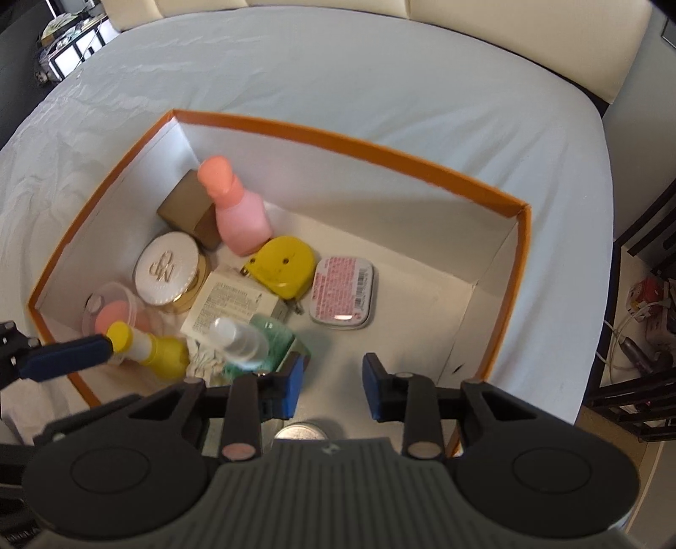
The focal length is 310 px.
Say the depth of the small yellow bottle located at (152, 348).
7.9 inches or so.

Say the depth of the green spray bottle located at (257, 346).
5.9 inches or so.

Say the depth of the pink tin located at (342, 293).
9.4 inches or so.

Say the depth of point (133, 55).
23.3 inches or so.

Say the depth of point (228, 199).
8.7 inches or so.

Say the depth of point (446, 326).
9.4 inches or so.

